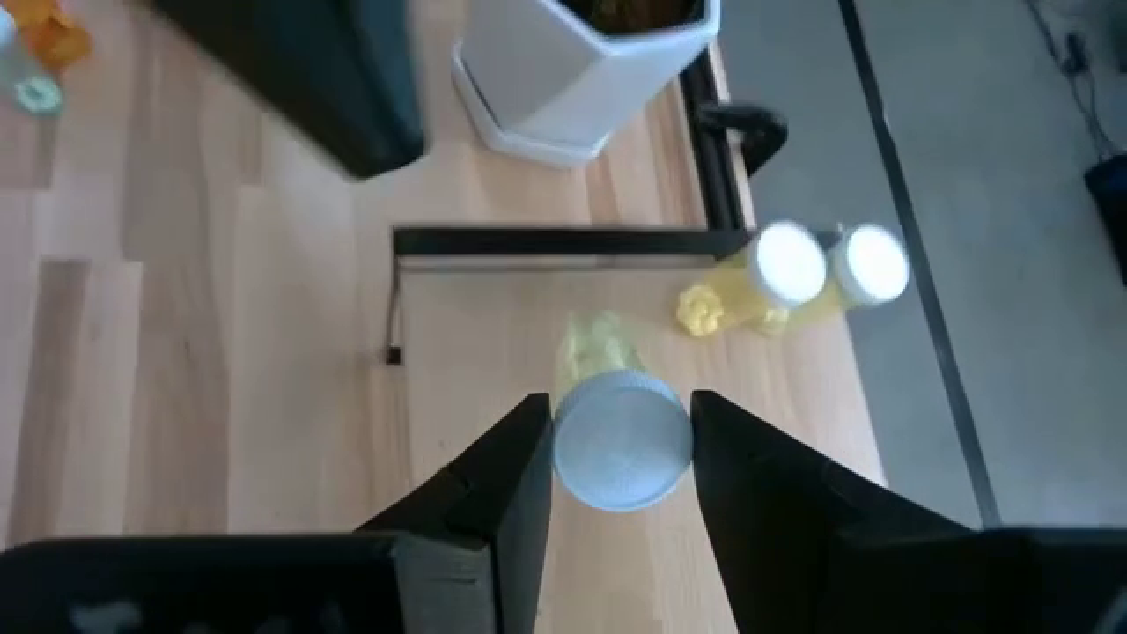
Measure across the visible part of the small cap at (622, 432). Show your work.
Actual size ≈ 2.6 cm
Edge pixels: (622, 370), (622, 511)
Size in the image = 511 − 370 = 141 px
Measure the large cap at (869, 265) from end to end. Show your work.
Actual size ≈ 2.7 cm
Edge pixels: (852, 229), (887, 300)
Size in the image = √((887 − 852)² + (300 − 229)²) = 79 px
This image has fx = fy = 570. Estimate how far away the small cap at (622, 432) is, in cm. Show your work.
Depth = focal length × actual size ÷ size in the image = 570 × 2.6 ÷ 141 = 10.5 cm
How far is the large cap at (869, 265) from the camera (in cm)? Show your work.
Depth = focal length × actual size ÷ size in the image = 570 × 2.7 ÷ 79 = 19.5 cm
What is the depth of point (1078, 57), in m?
2.27
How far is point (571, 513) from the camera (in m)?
0.20
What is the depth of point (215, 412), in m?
0.30
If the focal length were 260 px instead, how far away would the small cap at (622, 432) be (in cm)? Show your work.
Depth = focal length × actual size ÷ size in the image = 260 × 2.6 ÷ 141 = 4.8 cm
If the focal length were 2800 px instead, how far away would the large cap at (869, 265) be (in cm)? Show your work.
Depth = focal length × actual size ÷ size in the image = 2800 × 2.7 ÷ 79 = 95.7 cm
